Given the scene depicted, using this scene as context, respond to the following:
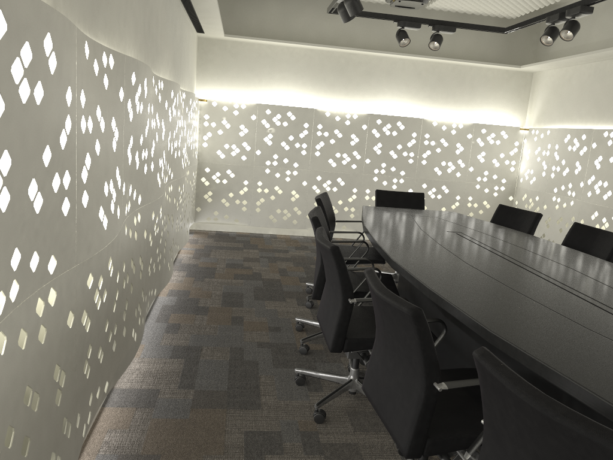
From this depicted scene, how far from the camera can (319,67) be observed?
5.67 meters

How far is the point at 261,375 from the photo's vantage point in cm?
258

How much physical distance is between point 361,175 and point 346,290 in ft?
12.5

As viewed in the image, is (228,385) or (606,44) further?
(606,44)

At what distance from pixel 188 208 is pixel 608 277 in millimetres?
3537

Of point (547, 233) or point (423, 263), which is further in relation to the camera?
point (547, 233)

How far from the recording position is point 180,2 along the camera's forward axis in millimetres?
3872

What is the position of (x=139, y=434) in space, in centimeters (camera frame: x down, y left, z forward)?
(78, 64, 203)

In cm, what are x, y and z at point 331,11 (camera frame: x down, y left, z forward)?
(-164, -19, 397)

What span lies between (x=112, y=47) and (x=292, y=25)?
3.86 m

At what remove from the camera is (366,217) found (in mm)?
3489

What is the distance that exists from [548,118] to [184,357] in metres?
4.67

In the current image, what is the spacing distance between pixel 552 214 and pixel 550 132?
0.86 m

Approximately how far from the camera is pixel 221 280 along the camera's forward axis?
13.4 ft

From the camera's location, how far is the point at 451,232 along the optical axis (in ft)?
10.6

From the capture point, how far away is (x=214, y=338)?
9.79 ft

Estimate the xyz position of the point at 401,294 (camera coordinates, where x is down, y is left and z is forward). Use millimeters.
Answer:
(417, -618, 3436)

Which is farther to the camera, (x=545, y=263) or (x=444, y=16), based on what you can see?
(x=444, y=16)

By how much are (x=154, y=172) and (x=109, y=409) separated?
3.93ft

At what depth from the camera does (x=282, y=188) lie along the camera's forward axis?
5.74 metres

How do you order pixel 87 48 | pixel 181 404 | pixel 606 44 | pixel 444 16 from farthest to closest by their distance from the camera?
pixel 444 16 → pixel 606 44 → pixel 181 404 → pixel 87 48

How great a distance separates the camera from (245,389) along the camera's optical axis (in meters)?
2.44

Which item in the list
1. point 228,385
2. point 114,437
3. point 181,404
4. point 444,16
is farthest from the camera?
point 444,16
